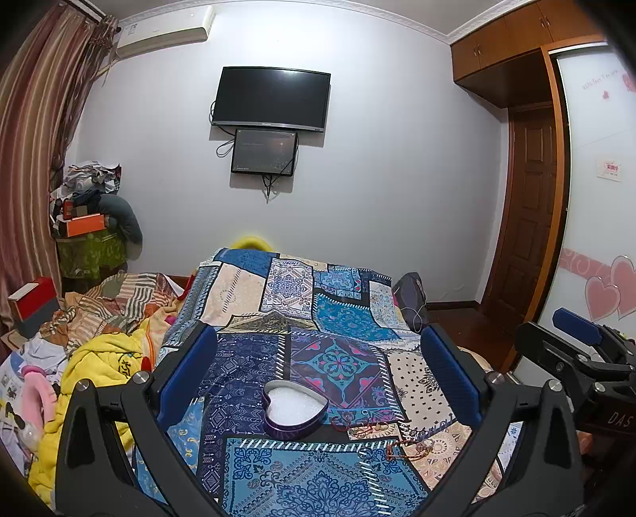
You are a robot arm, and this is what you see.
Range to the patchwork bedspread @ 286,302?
79.6 cm
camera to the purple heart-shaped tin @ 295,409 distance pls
30.5 cm
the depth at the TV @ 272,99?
132.2 cm
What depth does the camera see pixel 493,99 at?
148.4 cm
